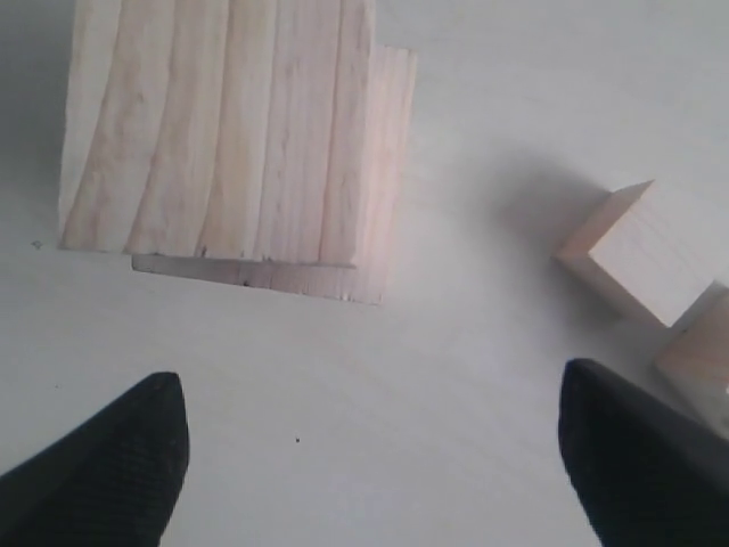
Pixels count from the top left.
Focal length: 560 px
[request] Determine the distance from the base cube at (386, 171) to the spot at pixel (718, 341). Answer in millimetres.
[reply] approx. 149 mm
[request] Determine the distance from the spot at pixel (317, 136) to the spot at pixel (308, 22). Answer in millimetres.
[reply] approx. 23 mm
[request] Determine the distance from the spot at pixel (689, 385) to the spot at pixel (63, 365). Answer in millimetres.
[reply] approx. 265 mm
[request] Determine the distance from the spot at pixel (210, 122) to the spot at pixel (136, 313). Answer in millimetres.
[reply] approx. 166 mm
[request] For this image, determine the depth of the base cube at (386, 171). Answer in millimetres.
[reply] approx. 171 mm
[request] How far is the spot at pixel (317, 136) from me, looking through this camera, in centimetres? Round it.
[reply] approx. 11 cm
